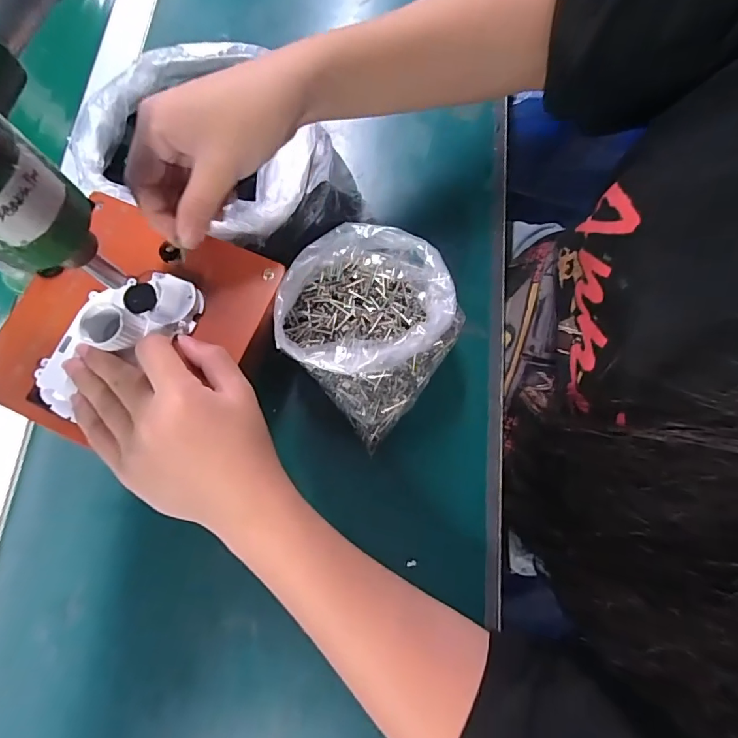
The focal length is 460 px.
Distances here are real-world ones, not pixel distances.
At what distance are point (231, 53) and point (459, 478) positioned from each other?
0.387 m

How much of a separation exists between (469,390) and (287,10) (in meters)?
0.409

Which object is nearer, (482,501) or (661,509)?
(661,509)

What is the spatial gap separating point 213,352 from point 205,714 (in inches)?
9.24

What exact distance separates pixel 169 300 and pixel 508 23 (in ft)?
0.917

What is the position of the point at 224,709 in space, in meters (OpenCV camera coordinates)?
(-0.093, 0.217, 0.322)

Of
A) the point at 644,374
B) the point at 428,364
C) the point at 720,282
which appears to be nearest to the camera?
the point at 720,282

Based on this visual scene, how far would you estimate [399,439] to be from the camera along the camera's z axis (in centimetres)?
35.0

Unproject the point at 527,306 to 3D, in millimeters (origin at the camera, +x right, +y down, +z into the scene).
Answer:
(132, -54, 383)

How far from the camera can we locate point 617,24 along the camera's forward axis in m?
0.244

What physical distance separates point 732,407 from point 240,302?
263 mm

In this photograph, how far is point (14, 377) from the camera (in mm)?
288

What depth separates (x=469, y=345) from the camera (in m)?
0.361

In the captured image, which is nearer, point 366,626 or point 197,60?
point 366,626

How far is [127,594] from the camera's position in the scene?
12.76 inches

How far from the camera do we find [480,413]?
34.5cm

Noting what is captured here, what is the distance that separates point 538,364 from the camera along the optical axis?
358 millimetres

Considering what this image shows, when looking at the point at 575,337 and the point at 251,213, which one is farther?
the point at 251,213

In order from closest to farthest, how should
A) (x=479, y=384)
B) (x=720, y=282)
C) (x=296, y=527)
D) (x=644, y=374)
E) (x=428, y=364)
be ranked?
(x=720, y=282)
(x=644, y=374)
(x=296, y=527)
(x=428, y=364)
(x=479, y=384)

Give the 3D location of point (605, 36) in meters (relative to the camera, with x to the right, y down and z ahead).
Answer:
(0.137, -0.193, 0.252)

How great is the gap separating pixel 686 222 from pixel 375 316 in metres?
0.179

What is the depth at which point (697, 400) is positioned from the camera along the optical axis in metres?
0.198

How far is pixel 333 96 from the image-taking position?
25.5cm
